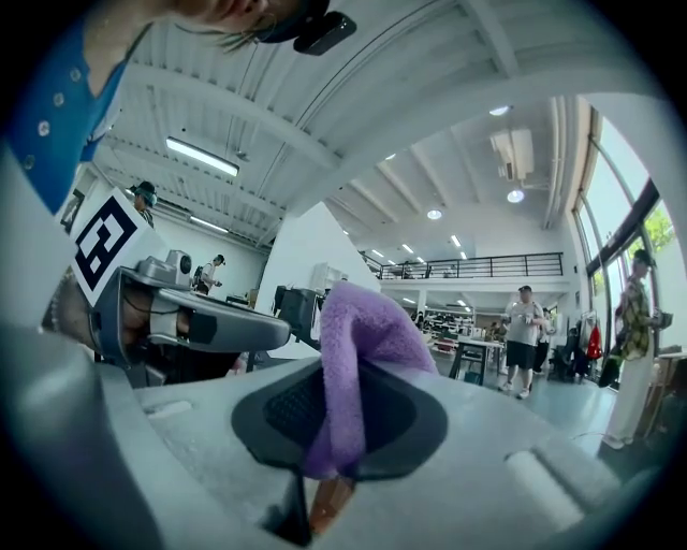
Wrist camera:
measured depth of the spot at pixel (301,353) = 1126 mm.
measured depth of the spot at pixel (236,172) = 1769 mm.
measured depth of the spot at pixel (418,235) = 6225 mm.
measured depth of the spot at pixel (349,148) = 1673 mm.
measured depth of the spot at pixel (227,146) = 1686 mm.
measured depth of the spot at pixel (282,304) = 2716 mm.
